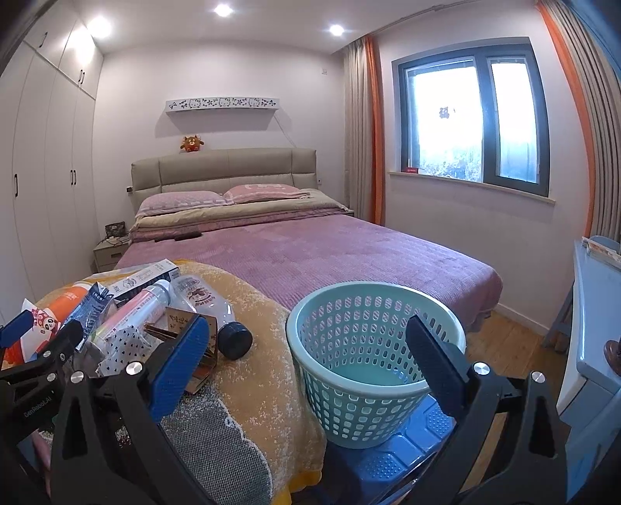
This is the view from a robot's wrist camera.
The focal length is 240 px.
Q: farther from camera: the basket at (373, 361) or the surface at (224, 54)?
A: the surface at (224, 54)
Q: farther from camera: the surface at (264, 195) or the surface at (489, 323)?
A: the surface at (264, 195)
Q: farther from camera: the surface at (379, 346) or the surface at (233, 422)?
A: the surface at (379, 346)
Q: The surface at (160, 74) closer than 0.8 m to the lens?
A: no
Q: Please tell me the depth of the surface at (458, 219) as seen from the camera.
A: ~1.65 m
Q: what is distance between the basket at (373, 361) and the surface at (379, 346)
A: ~0.04 m
